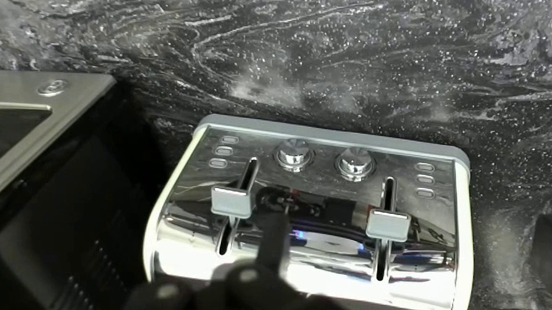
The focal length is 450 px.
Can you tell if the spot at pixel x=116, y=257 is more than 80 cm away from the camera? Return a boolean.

false

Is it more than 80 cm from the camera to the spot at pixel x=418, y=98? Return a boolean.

false

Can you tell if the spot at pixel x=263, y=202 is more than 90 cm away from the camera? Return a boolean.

false

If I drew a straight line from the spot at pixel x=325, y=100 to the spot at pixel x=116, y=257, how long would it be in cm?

Just about 25.1 cm.

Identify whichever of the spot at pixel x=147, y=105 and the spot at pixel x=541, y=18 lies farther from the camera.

The spot at pixel x=147, y=105.

